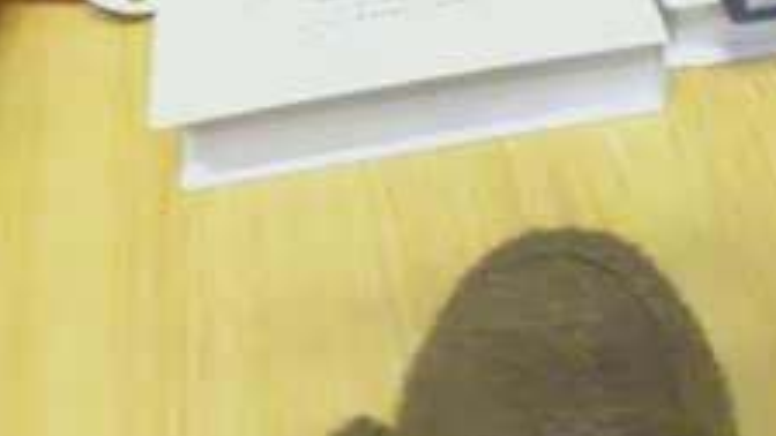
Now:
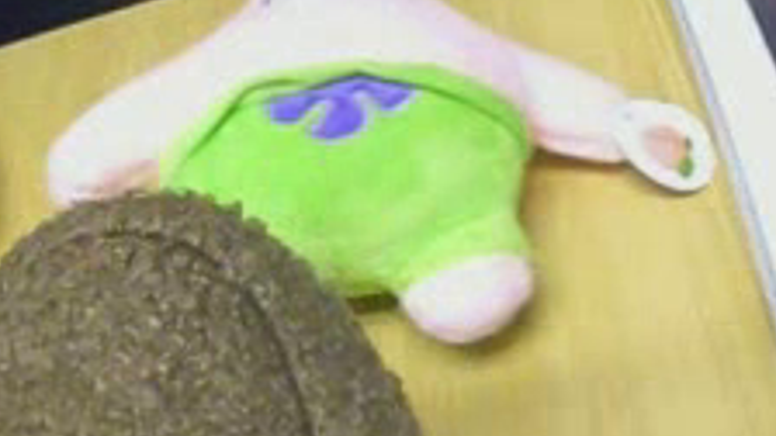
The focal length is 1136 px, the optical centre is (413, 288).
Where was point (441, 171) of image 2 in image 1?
out of view
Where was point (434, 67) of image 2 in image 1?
out of view
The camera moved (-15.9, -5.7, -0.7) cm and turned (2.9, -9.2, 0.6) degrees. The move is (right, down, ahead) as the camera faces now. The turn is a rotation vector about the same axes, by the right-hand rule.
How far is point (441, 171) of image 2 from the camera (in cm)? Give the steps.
Same point in image 1: out of view, so can't triangulate
Estimated depth ~ 39.9 cm
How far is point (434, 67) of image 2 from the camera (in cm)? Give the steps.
Same point in image 1: out of view, so can't triangulate
Estimated depth ~ 40.5 cm
